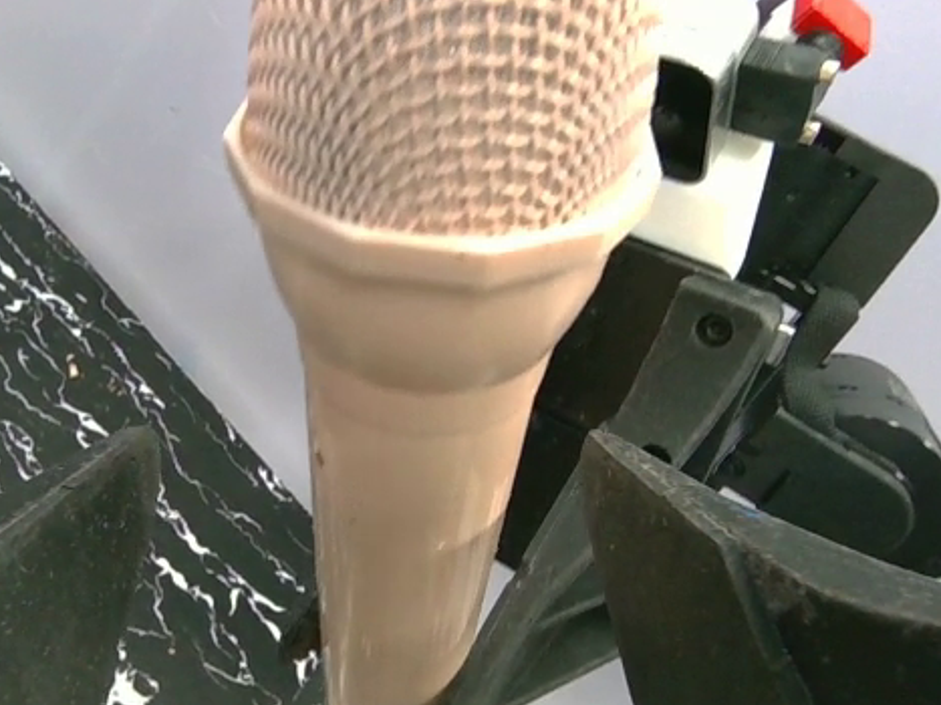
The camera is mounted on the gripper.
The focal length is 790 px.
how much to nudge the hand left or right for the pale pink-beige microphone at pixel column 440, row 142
right by 0.3 in
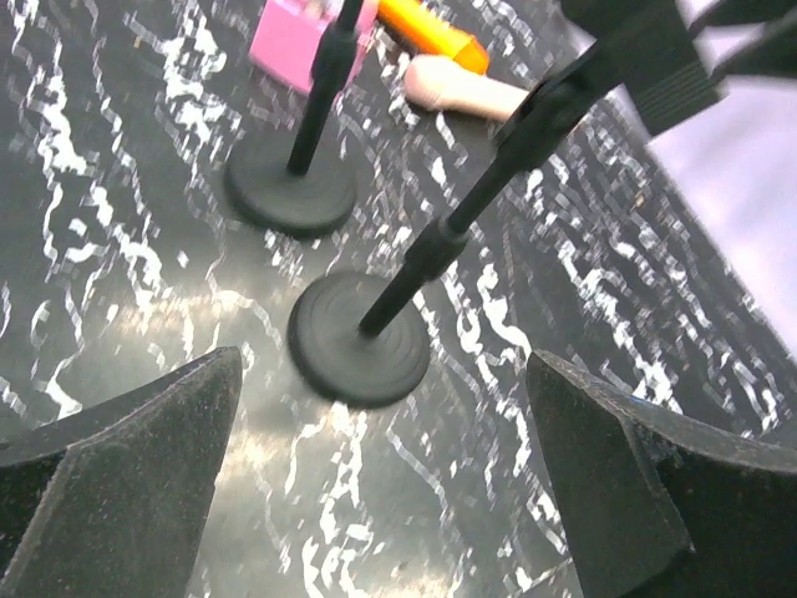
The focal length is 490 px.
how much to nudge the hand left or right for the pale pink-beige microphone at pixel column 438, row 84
right by 2.0 in
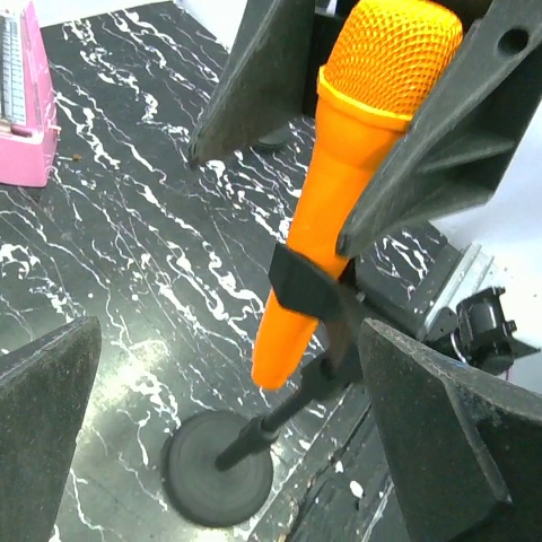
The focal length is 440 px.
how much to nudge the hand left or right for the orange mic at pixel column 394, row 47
right by 2.2 in
